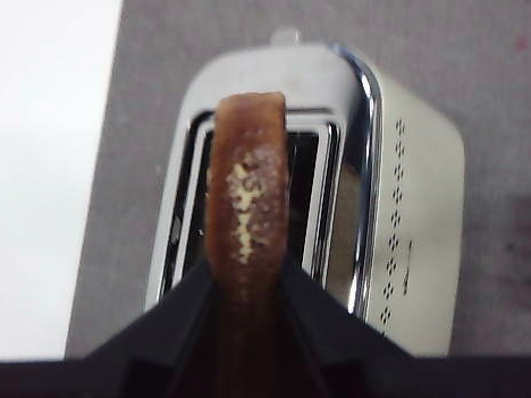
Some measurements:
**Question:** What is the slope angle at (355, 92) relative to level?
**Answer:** 5 degrees.

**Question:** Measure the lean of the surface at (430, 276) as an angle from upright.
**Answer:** 1 degree.

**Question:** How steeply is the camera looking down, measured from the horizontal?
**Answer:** 54 degrees.

